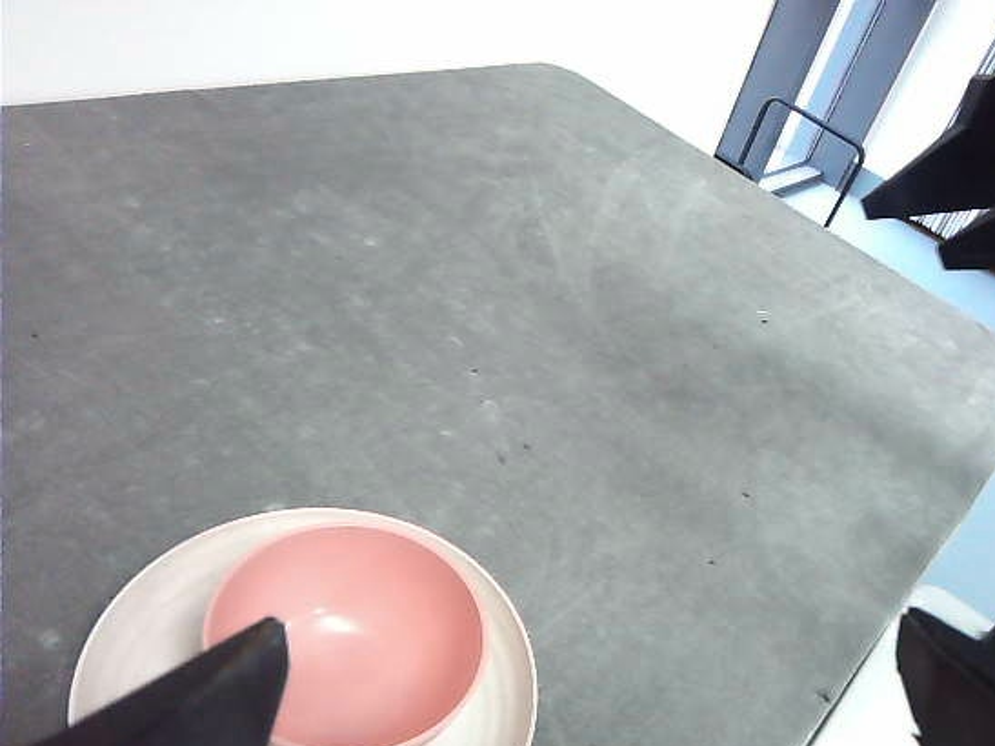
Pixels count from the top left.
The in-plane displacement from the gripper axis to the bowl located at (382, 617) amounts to 11 cm left and 17 cm down.
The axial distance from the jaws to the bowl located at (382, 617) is 27 cm.
